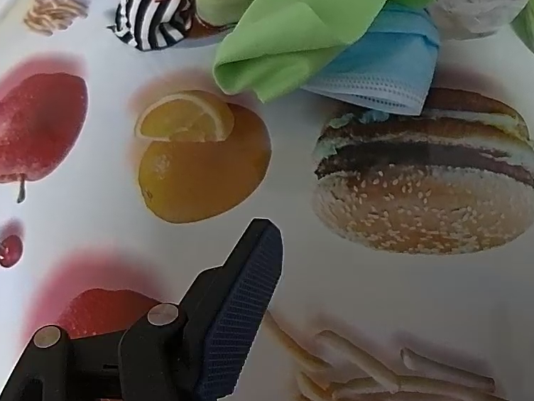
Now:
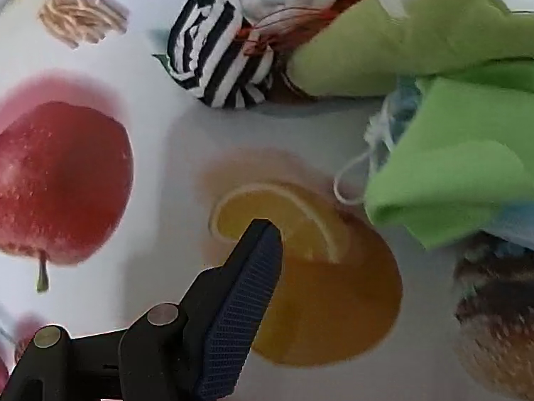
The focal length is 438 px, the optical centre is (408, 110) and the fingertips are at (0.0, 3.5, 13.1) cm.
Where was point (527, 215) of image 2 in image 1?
[362, 72]
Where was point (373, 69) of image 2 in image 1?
out of view
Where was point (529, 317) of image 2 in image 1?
[389, 172]
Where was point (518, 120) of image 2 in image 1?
out of view
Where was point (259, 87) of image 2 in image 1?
[175, 27]
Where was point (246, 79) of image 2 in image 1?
[159, 20]
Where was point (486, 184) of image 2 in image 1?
[292, 35]
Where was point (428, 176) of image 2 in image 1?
[249, 38]
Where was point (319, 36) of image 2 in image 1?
out of view
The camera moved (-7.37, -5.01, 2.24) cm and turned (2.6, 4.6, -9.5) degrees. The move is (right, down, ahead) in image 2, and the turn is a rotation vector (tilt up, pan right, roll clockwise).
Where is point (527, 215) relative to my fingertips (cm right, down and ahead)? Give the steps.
Match in image 1: (362, 72)
Lens distortion: small
With the camera's turn undone = (362, 72) rotated by (-2.6, -4.6, 9.5) degrees = (332, 82)
Parallax in x = 332 - 527 = -195 px
Pixels from centre = 332 - 408 = -76 px
Depth = (focal length * move right - pixels from centre * move ahead) / parallax = (438 * (-7.37) - (-76) * 2.24) / (-195) = (-3228.06 - (-170.24)) / (-195) = -3057.82 / (-195) = 15.7 cm
Right of the camera ~ 4.5 cm
Down from the camera ~ 3.9 cm
Offset = (right, down, depth) - fingertips = (4.5, 3.9, 15.7) - (0.0, 3.5, 13.1) = (4.5, 0.4, 2.6) cm
Is that point where the fingertips would close? no
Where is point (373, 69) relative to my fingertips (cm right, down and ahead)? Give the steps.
Match in image 1: out of view, so can't triangulate
Depth ~ 16.0 cm
Right of the camera = (x - centre x) * depth / focal length = (373 - 408) * 16.0 / 438 = -1.3 cm
Down from the camera = (y - centre y) * depth / focal length = (69 - 110) * 16.0 / 438 = -1.5 cm
Offset = (right, down, depth) - fingertips = (-1.3, -1.5, 16.0) - (0.0, 3.5, 13.1) = (-1.3, -5.0, 2.9) cm
Is that point where the fingertips would close? no
